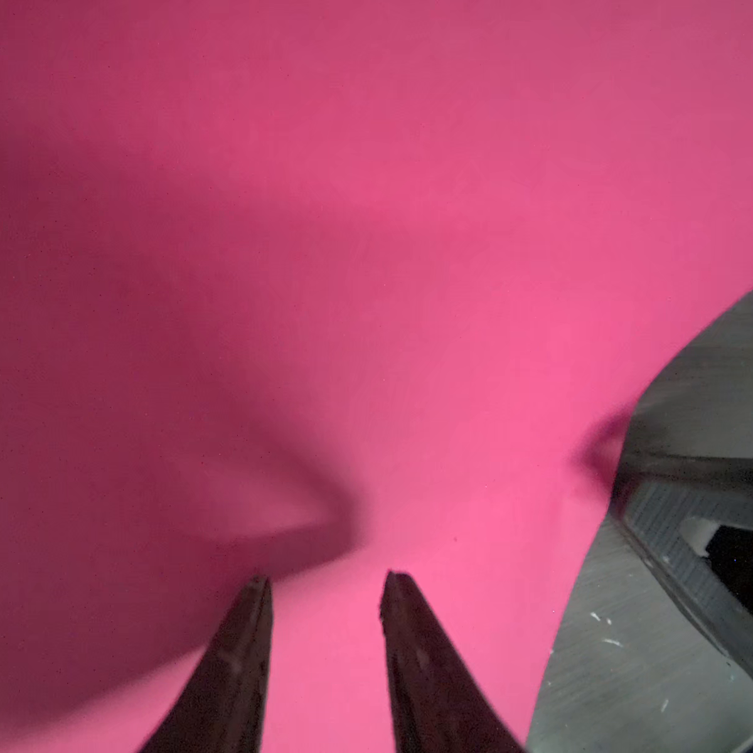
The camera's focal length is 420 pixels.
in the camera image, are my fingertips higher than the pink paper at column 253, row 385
no

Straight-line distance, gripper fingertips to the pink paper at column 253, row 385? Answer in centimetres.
approx 5 centimetres

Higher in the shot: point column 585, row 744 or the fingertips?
the fingertips

